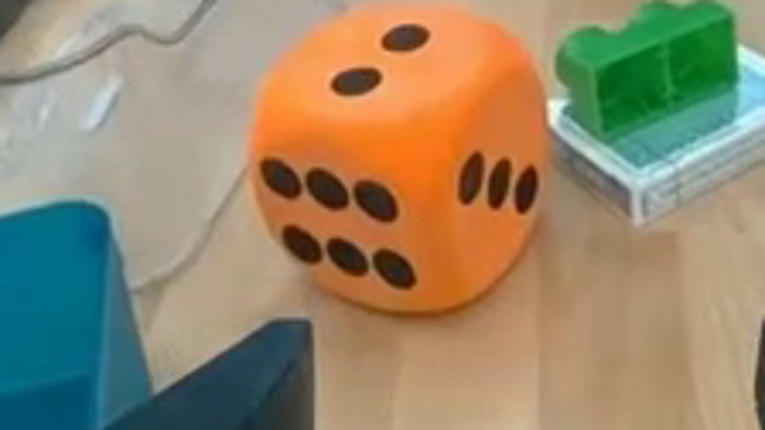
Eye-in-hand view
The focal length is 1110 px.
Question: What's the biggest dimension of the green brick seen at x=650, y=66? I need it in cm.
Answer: 6.7cm

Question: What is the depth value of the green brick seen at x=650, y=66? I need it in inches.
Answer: 16.1in

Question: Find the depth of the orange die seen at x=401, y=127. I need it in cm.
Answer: 33.8cm

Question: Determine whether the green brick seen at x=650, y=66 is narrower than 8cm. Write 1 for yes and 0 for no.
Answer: 1

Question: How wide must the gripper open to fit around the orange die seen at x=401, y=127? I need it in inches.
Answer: 3.9in

